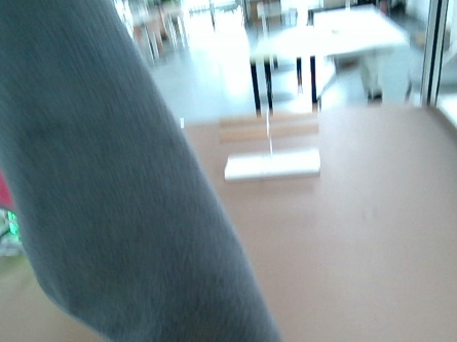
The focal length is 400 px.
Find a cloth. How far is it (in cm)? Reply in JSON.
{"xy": [119, 217], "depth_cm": 16.6}
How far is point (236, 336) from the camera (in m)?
0.192
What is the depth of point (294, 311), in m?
0.580
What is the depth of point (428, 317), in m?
0.532
